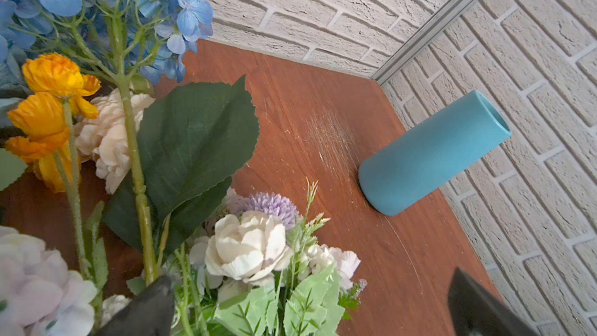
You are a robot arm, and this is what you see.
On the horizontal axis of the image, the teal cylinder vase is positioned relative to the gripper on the right.
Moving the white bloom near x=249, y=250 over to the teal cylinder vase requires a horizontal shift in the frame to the right.
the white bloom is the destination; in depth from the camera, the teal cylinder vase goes closer
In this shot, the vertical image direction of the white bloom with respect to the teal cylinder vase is down.
